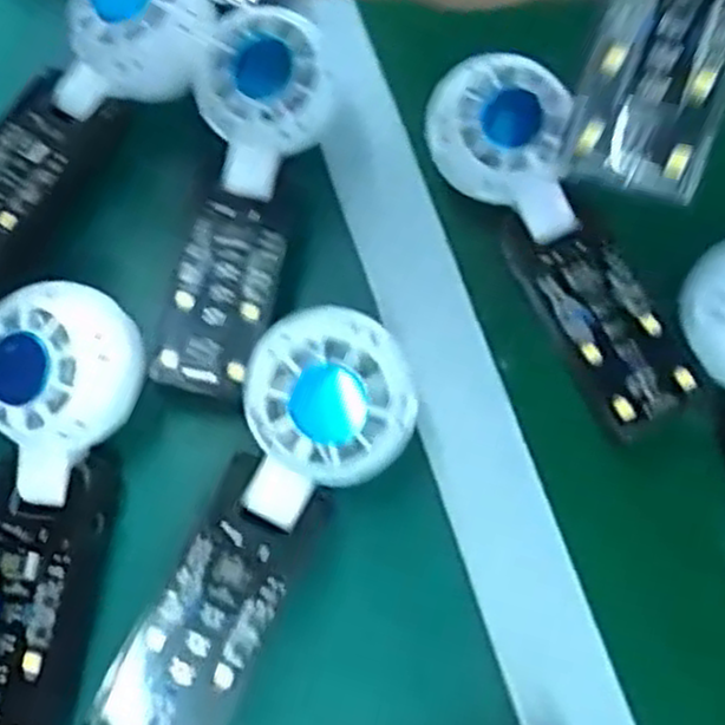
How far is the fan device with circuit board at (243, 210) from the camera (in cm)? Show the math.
Endpoints: (290, 9), (178, 389)
True size ~ 16.7 cm
Size in pixels = sqrt((290 - 178)**2 + (389 - 9)**2) = 396 px
Focal length ~ 890 px
Depth = focal length * true size / size in pixels = 890 * 16.7 / 396 = 37.5 cm
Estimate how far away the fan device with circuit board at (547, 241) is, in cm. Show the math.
Endpoints: (466, 59), (650, 428)
True size ~ 17.5 cm
Size in pixels = sqrt((650 - 466)**2 + (428 - 59)**2) = 412 px
Depth = focal length * true size / size in pixels = 890 * 17.5 / 412 = 37.8 cm
